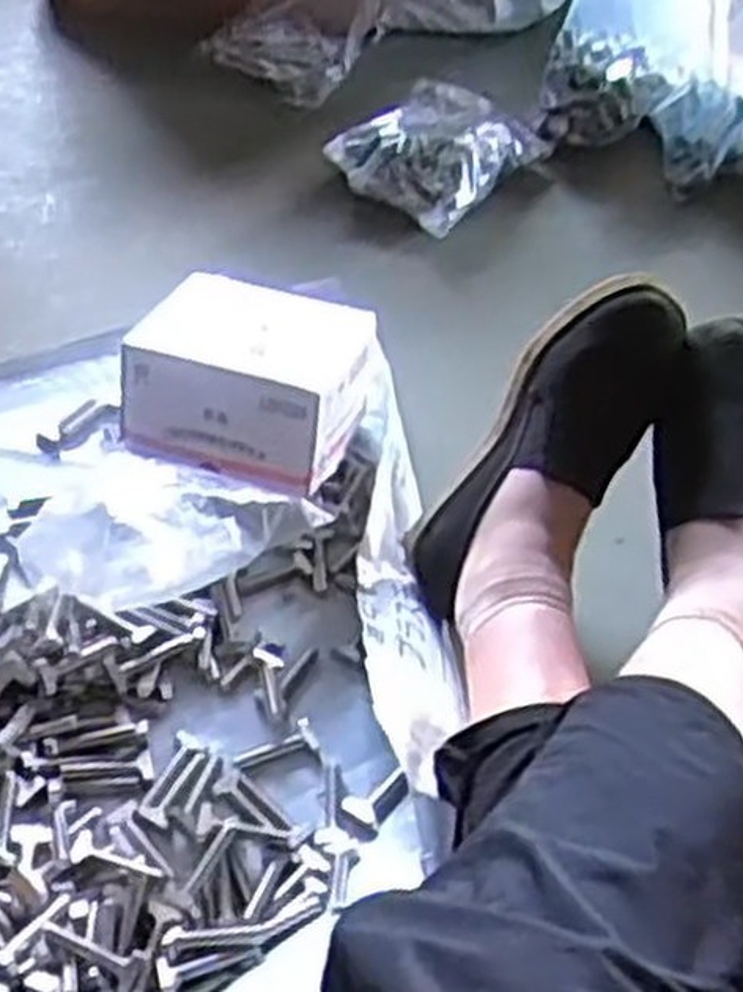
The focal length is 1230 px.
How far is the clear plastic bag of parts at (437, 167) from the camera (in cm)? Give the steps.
Endpoints: (361, 196), (486, 97)
Physical size ≈ 14.9 cm
Size in pixels = √((486 − 361)² + (196 − 97)²) = 159 px
Depth = focal length × physical size ÷ size in pixels = 1230 × 14.9 ÷ 159 = 115.3 cm
